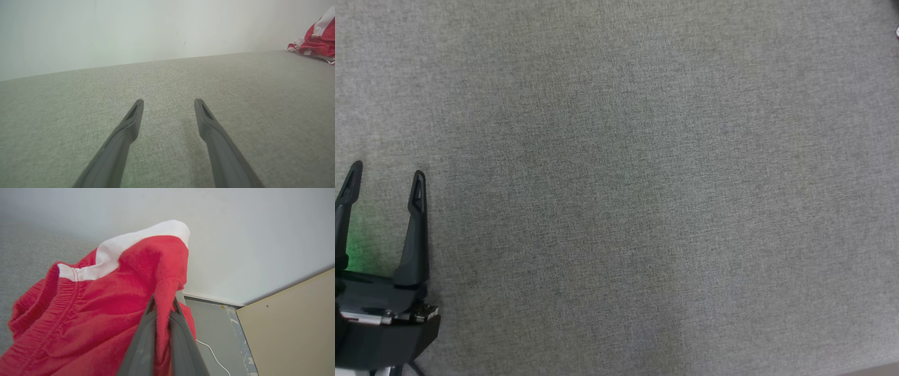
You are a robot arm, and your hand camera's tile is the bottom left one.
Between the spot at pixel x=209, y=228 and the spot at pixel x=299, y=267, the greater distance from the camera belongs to the spot at pixel x=299, y=267.
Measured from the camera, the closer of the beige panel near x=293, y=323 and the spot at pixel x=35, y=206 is the spot at pixel x=35, y=206.
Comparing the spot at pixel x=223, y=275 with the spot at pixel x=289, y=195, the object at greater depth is the spot at pixel x=223, y=275.
